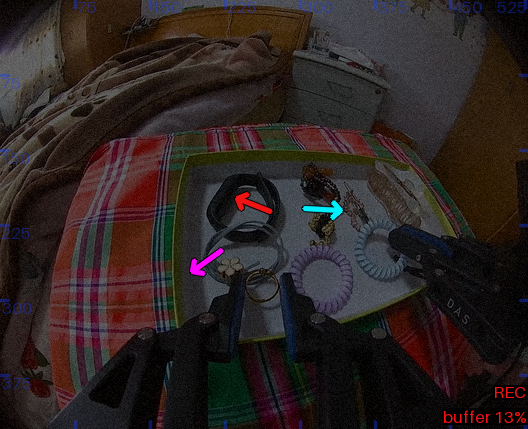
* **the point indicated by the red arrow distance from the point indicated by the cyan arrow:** 99 millimetres.
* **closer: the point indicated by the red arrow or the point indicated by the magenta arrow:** The point indicated by the magenta arrow.
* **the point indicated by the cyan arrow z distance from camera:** 187 millimetres.
